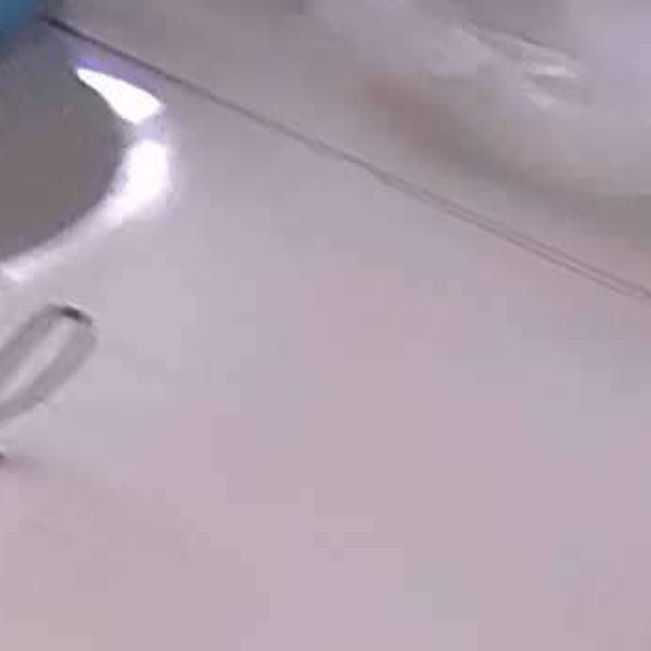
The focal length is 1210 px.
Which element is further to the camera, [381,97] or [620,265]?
[381,97]

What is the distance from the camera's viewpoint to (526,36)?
0.888 meters

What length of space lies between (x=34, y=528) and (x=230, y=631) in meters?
0.110

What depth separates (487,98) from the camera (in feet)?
2.849

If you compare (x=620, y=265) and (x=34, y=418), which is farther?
(x=620, y=265)

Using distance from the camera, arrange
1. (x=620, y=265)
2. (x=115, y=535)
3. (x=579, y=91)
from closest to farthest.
1. (x=115, y=535)
2. (x=620, y=265)
3. (x=579, y=91)

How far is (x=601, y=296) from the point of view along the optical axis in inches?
30.15

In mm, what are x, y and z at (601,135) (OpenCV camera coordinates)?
(188, -129, 826)

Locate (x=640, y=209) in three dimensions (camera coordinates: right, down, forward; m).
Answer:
(0.210, -0.077, 0.802)

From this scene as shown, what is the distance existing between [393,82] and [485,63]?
0.310 ft

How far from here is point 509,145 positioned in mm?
862

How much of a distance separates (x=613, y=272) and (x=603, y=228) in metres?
0.052

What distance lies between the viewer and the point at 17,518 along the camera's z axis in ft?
1.979

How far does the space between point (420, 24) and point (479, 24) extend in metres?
0.046

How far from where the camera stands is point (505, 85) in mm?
856

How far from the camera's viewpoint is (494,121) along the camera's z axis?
0.868 meters

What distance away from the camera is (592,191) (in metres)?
0.831

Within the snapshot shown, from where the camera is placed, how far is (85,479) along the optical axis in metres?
0.637

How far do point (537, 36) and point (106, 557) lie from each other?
1.637 feet

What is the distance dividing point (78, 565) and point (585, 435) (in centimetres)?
31.1

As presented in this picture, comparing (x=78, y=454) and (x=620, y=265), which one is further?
(x=620, y=265)

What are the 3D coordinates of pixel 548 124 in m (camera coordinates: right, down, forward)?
(0.155, -0.139, 0.846)

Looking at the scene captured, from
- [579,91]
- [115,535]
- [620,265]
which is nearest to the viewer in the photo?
[115,535]
